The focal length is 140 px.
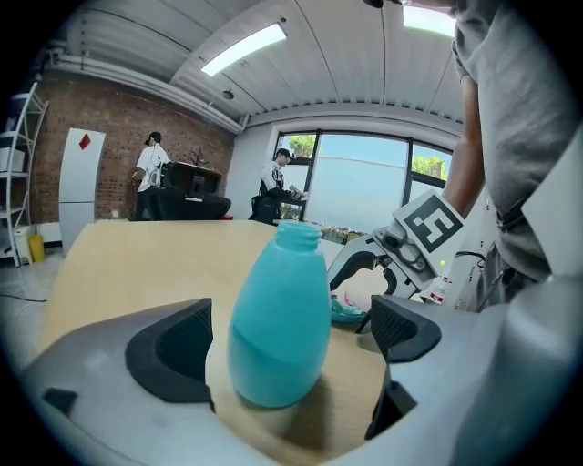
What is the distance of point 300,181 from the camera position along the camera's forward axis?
8.752ft

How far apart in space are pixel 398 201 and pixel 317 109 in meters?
2.11

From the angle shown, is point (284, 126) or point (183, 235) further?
point (284, 126)

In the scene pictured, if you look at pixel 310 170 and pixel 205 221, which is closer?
pixel 205 221

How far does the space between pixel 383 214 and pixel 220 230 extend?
7.746 ft

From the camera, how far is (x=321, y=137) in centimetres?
237.1

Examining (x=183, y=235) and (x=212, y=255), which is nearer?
(x=212, y=255)

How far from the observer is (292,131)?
2577mm

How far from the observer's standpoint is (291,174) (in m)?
2.72

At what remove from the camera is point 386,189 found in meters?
2.00

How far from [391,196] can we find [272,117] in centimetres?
270.8

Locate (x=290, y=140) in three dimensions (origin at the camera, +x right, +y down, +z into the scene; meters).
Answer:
(-0.116, -1.967, 2.661)

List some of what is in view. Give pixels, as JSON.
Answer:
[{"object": "headless teal bottle", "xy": [278, 314]}]

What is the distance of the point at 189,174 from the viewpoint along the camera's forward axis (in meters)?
0.57

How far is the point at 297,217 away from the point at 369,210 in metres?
1.37

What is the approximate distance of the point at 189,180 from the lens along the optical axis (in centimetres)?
58.5

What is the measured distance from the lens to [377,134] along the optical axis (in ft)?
6.26

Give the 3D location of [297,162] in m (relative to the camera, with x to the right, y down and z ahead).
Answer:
(0.039, -1.402, 2.620)
